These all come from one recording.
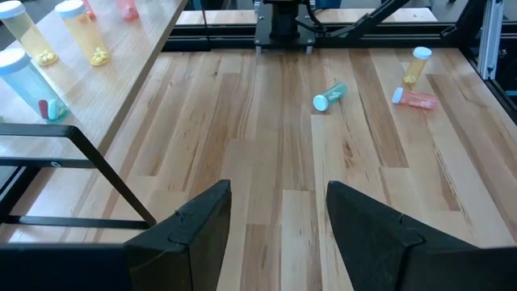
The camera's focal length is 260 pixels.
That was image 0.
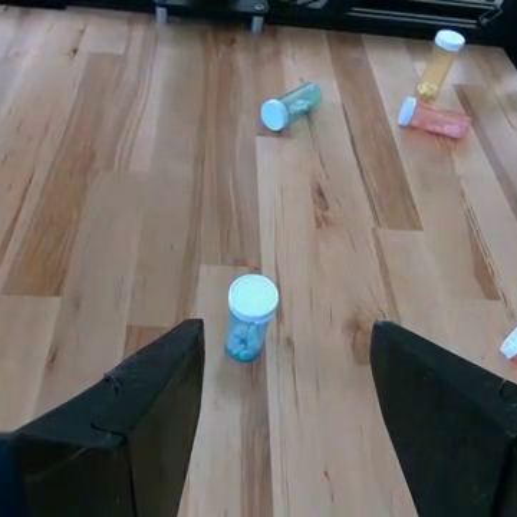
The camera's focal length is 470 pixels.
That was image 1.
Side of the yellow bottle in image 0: right.
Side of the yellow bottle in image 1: right.
